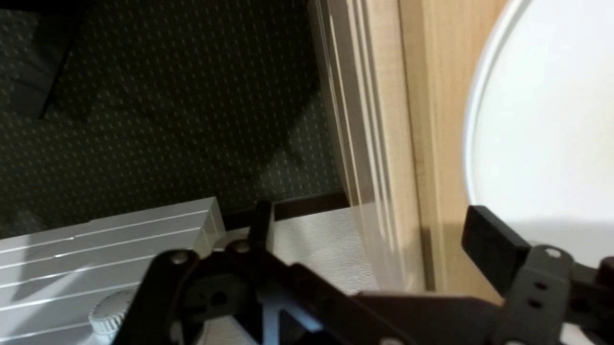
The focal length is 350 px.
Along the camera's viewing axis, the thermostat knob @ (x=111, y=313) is 44 cm out.
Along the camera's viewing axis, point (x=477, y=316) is 9 cm out.
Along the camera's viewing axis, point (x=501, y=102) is 19 cm out.
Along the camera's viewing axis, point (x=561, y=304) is 9 cm out.
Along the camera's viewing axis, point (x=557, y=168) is 21 cm out.
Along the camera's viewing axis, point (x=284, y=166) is 100 cm out.
